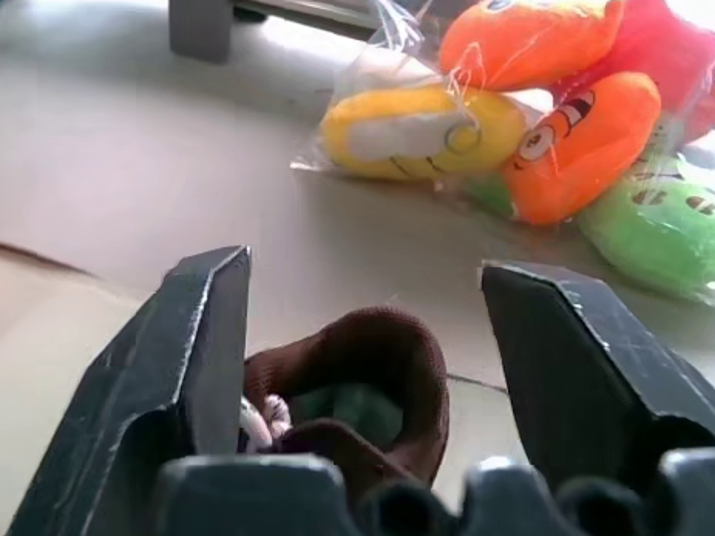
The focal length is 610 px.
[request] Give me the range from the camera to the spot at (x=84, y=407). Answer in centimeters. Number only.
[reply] 6.5
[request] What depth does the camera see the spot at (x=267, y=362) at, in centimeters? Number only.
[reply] 16.8
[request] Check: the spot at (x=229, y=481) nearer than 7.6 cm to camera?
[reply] yep
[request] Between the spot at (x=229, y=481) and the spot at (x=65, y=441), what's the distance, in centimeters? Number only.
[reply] 1.9
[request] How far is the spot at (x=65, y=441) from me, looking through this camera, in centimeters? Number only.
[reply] 6.4
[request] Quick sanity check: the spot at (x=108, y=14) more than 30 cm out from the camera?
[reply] yep
